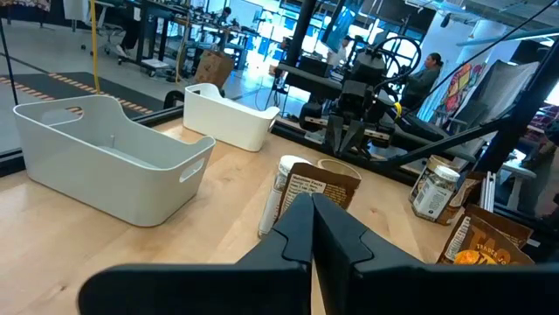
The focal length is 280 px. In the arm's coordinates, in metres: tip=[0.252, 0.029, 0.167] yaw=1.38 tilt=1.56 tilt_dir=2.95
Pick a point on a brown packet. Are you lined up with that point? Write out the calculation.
Brown packet: pixel (513, 230)
Spot straight below the gripper: below the picture
Error right in the picture ≈ 0.306 m
Error up in the picture ≈ 0.202 m
Picture right, in the arm's axes = (cos(yaw), sin(yaw)) = (cos(1.38), sin(1.38)) = (0.190, 0.982)
Picture up, in the arm's axes = (-sin(yaw), cos(yaw)) = (-0.982, 0.190)
Move = error right * picture right + error up * picture up = 0.306 * (0.190, 0.982) + 0.202 * (-0.982, 0.190) = (-0.140, 0.339) m
New position = tip + move = (0.252, 0.029) + (-0.140, 0.339) = (0.112, 0.368) m
Distance to move = sqrt((-0.140)^2 + 0.339^2) = 0.367 m
Lined up (within 0.02 m)? 0.367 >= 0.02, so no
